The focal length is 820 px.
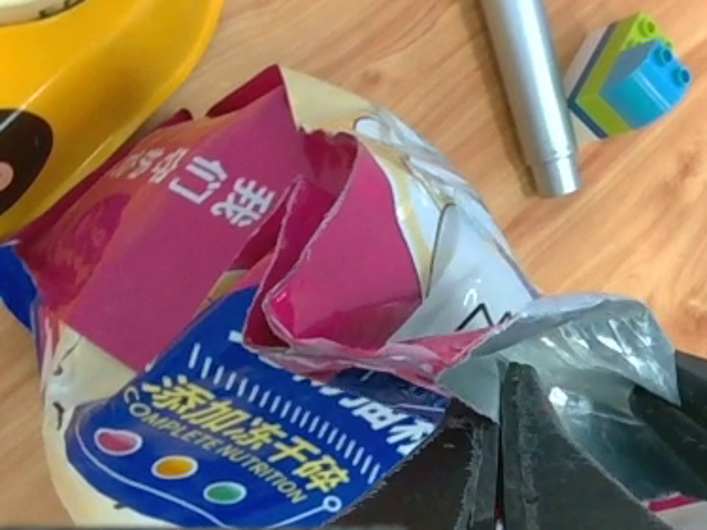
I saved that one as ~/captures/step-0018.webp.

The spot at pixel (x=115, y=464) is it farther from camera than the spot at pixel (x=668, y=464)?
yes

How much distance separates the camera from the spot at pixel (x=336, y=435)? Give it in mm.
about 227 mm

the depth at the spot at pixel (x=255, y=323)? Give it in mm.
about 204 mm

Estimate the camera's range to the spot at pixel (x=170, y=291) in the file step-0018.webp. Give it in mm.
about 233 mm

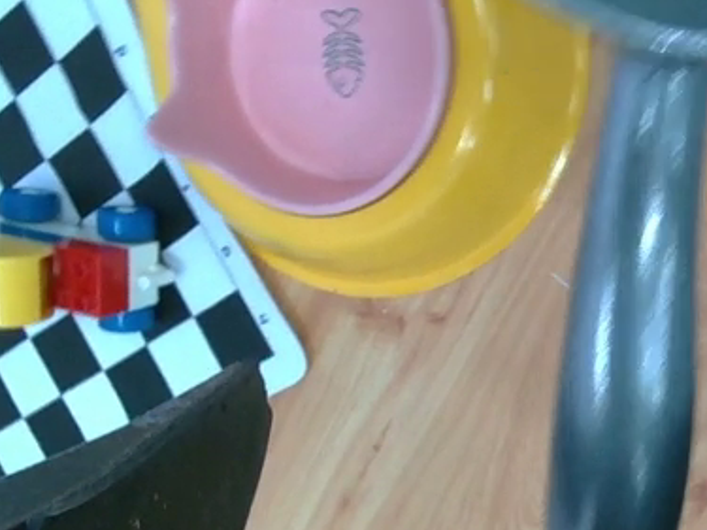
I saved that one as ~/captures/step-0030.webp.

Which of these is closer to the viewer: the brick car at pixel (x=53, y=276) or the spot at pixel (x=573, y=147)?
the spot at pixel (x=573, y=147)

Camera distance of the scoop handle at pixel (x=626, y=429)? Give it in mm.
about 96 mm

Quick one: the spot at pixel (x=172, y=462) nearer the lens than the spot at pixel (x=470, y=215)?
yes

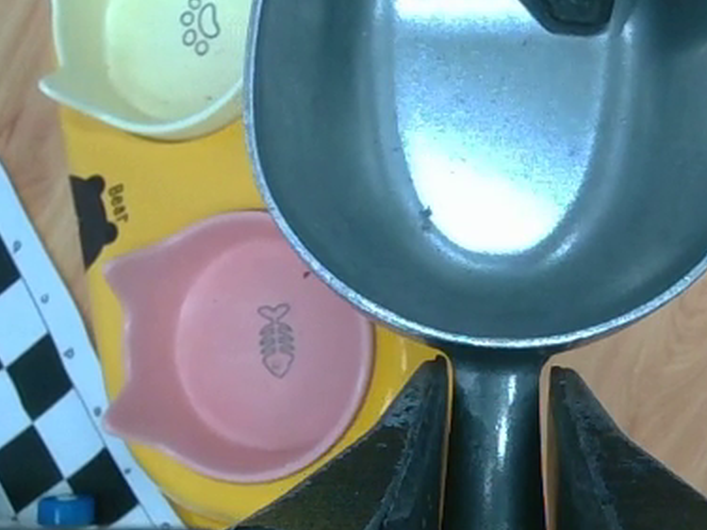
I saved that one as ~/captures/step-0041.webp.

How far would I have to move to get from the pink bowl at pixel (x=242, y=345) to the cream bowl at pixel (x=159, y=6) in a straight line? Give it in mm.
about 184 mm

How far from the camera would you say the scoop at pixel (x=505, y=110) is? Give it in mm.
about 155 mm

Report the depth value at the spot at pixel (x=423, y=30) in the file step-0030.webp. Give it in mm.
about 328 mm

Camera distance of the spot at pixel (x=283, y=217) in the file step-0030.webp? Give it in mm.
about 356 mm

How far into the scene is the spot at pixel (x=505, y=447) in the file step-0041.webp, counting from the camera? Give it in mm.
about 101 mm

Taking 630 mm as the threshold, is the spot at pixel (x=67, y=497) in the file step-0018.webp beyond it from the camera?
no

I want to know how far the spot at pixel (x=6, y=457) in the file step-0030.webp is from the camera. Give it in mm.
about 532 mm

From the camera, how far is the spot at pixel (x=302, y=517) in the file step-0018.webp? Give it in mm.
about 246 mm

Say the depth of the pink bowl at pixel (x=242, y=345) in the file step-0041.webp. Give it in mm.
about 429 mm

